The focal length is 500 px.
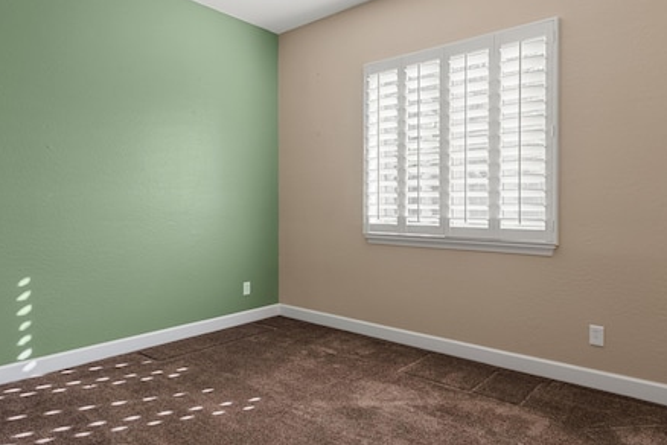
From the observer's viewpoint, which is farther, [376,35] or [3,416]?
[376,35]

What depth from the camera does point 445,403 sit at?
2847 millimetres

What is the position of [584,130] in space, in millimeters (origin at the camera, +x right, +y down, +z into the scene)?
(1529, -565, 3006)

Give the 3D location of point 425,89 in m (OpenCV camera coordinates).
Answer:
(0.69, -1.00, 3.66)

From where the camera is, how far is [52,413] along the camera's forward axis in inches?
106

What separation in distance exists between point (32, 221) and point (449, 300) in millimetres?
2885

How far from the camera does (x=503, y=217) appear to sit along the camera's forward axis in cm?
332

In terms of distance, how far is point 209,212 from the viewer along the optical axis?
427 cm

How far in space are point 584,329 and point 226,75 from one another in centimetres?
340

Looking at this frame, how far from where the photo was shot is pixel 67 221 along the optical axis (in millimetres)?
3376

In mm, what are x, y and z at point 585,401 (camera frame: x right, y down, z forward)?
(1426, 1007, 2846)

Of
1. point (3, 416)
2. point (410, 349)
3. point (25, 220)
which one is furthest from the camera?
point (410, 349)

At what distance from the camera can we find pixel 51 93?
3.26 m

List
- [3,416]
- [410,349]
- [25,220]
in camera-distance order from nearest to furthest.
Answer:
[3,416] < [25,220] < [410,349]

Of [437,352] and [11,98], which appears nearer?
[11,98]

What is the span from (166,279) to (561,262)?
2891mm

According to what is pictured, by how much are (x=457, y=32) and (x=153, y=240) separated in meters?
2.76

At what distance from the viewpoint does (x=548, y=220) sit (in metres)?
3.14

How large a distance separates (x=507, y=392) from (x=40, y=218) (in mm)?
3125

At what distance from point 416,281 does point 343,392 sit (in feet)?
3.84

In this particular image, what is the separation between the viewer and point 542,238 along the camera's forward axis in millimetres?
3162

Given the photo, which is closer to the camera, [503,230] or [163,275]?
[503,230]

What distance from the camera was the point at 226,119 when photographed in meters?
4.36
